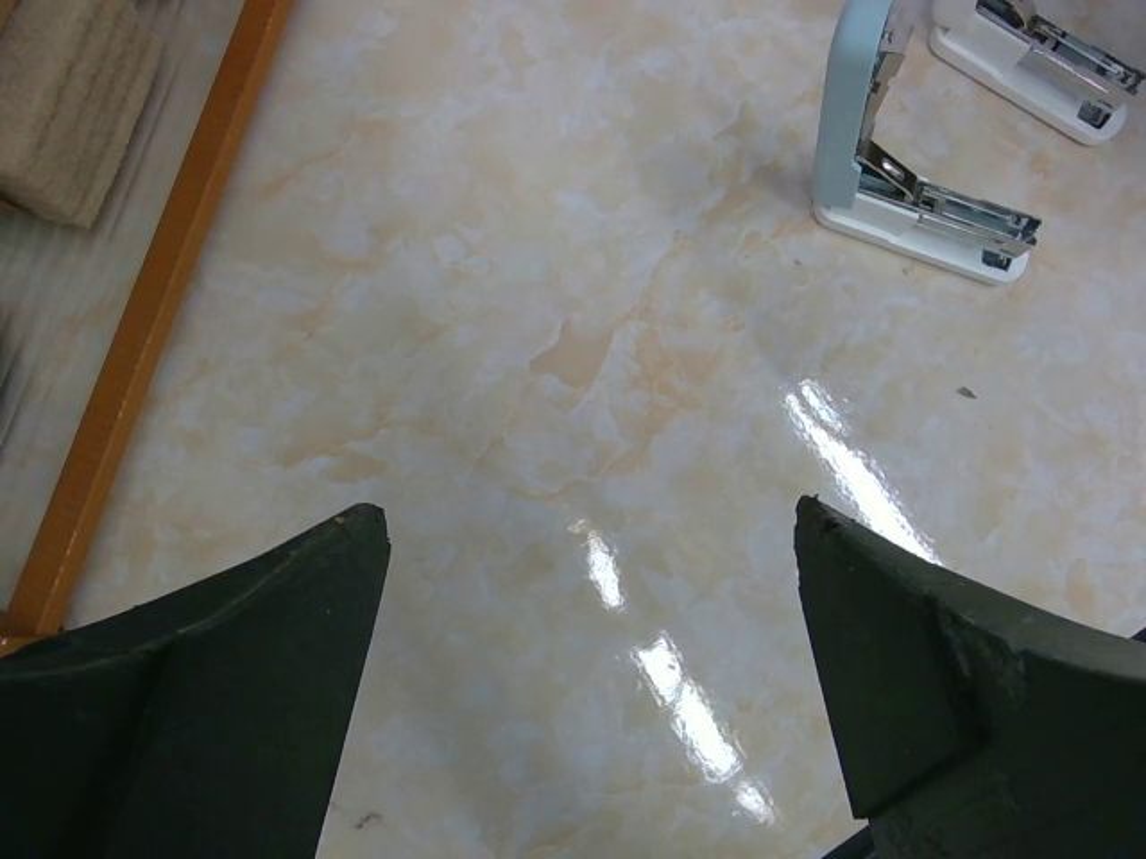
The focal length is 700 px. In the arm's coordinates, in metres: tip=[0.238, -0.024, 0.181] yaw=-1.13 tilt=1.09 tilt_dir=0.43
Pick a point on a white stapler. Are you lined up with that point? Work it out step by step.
White stapler: pixel (1057, 76)
Going straight down, the gripper lands at: (586, 555)
Error right in the picture ≈ 0.232 m
Error up in the picture ≈ 0.232 m
Picture right, in the arm's axes = (cos(yaw), sin(yaw)) = (cos(-1.13), sin(-1.13)) = (0.427, -0.904)
Picture up, in the arm's axes = (-sin(yaw), cos(yaw)) = (0.904, 0.427)
Move = error right · picture right + error up · picture up = 0.232 · (0.427, -0.904) + 0.232 · (0.904, 0.427) = (0.309, -0.111) m
New position = tip + move = (0.238, -0.024) + (0.309, -0.111) = (0.547, -0.135) m
Distance to move = √(0.309² + (-0.111)²) = 0.328 m
Lined up (within 0.02 m)? 0.328 ≥ 0.02, so no
